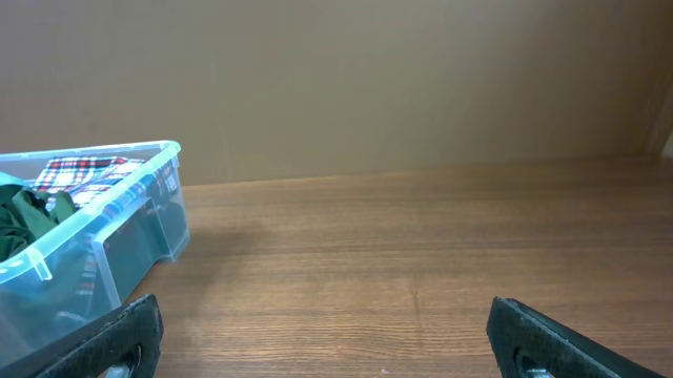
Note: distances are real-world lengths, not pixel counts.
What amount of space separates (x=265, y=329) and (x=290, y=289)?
0.182 ft

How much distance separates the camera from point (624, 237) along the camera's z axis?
1.301 feet

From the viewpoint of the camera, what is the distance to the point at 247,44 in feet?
1.76

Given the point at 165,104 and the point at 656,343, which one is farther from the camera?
the point at 165,104

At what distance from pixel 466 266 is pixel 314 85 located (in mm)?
364

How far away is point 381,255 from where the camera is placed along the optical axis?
1.343 ft

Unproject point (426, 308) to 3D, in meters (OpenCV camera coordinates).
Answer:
(0.090, 0.117, 0.329)

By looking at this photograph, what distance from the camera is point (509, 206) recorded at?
0.48 m

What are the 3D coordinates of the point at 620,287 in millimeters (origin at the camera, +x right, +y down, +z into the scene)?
(281, 97, 330)

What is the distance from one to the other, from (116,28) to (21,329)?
467 millimetres

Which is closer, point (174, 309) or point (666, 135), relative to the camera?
point (174, 309)

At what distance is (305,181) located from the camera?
2.037ft

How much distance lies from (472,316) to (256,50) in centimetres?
47.8

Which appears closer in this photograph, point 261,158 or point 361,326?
point 361,326

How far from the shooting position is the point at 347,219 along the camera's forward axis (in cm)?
48.8

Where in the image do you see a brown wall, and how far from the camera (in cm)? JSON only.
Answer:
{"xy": [420, 83], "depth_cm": 55.9}

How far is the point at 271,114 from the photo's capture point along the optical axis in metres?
0.59

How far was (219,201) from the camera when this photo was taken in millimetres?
582
